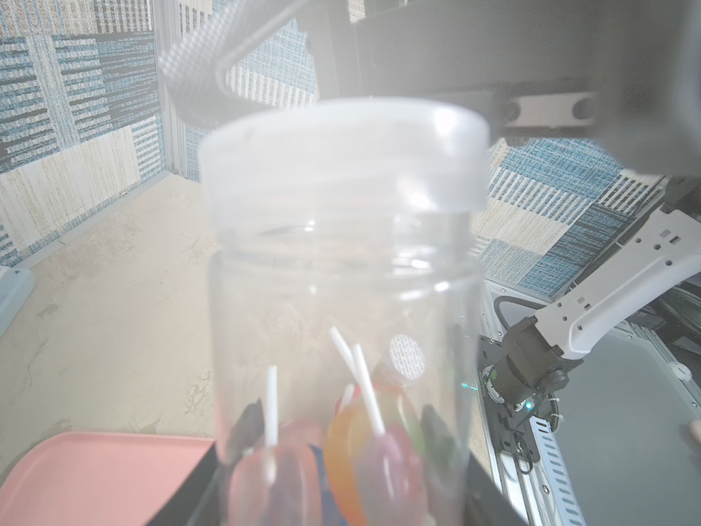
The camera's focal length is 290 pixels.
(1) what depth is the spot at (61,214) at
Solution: Somewhere near 473 mm.
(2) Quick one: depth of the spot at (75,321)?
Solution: Somewhere near 380 mm.
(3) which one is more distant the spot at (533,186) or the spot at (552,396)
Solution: The spot at (533,186) is more distant.
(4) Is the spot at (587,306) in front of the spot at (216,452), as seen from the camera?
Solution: No.
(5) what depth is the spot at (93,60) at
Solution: Maybe 436 mm.
